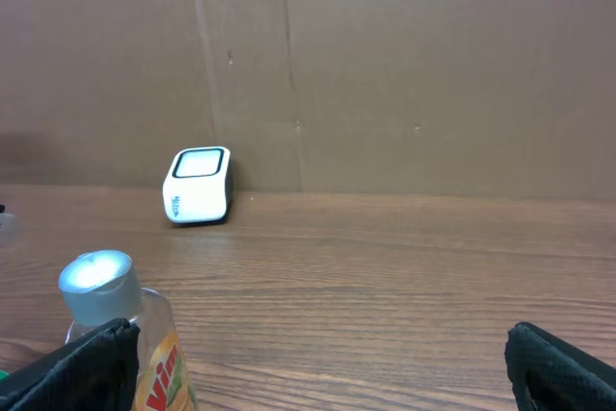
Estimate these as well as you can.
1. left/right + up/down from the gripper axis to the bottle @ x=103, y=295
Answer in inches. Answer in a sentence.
It's 4.1 inches to the left and 1.5 inches down in the gripper's frame.
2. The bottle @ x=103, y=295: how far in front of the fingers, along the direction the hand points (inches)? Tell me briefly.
Close to 2.5 inches.
